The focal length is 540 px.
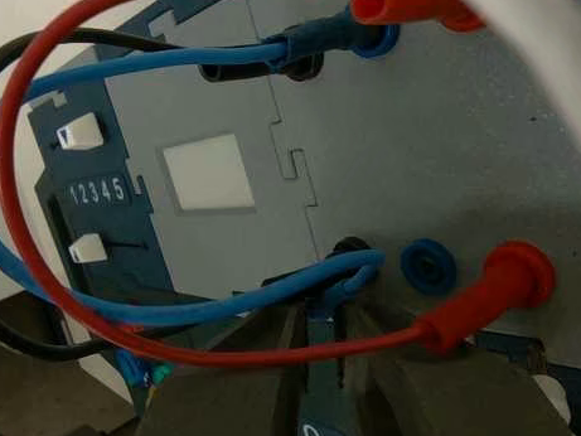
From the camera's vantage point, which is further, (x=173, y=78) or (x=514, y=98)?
(x=173, y=78)

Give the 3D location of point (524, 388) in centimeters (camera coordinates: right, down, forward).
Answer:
(3.4, 2.5, 7.8)

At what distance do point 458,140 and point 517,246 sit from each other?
0.080ft

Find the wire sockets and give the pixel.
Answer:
[429,266]

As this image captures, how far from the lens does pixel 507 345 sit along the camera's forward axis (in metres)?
0.12

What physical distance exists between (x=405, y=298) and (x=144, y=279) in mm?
157

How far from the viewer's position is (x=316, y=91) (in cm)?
13.7

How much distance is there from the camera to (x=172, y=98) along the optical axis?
0.615ft

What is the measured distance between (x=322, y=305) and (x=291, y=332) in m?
0.03

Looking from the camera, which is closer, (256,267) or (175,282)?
(256,267)

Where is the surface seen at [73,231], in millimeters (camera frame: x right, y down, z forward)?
(-125, 8, 307)

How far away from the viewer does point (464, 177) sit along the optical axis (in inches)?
4.44

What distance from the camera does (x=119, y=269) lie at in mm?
278

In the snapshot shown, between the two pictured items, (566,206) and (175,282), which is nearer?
(566,206)

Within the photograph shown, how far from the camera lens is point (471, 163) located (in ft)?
0.36

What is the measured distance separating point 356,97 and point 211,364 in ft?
0.24

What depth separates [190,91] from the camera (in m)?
0.18

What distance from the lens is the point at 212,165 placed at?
184 mm
